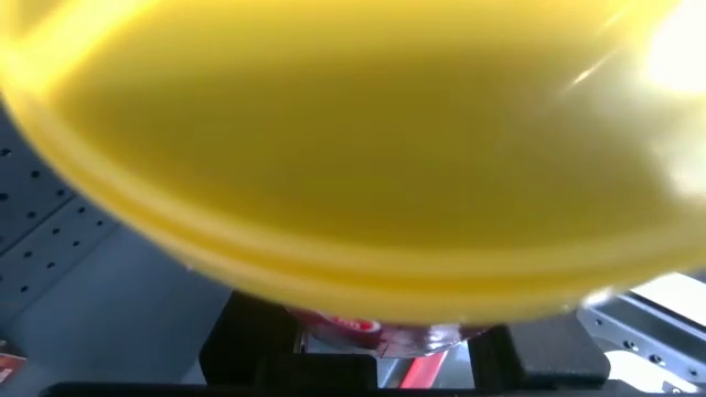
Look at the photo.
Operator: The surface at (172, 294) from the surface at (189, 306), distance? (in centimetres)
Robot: 1.9
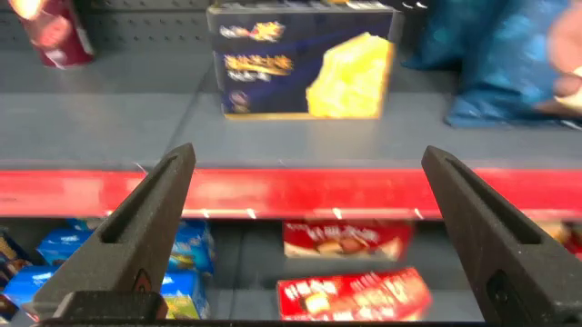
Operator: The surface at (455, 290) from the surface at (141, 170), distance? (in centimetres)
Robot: 62.7
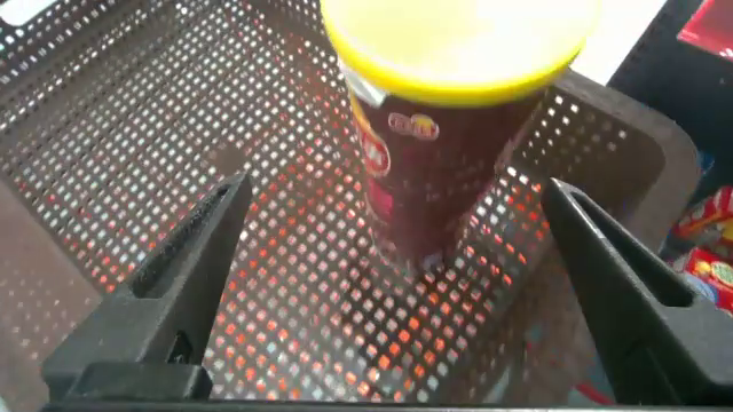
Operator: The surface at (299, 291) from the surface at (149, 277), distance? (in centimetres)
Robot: 21.7
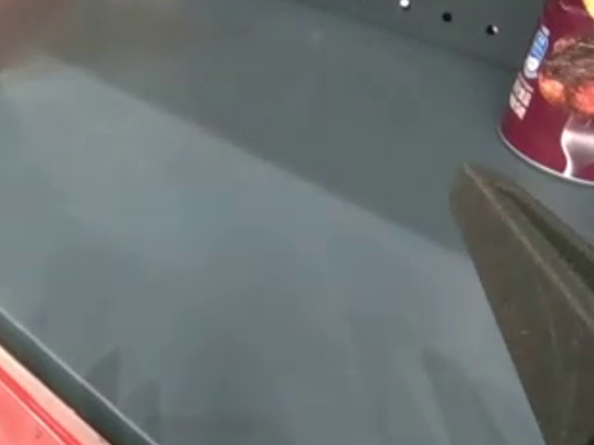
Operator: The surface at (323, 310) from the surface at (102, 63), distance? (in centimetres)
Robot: 21.1
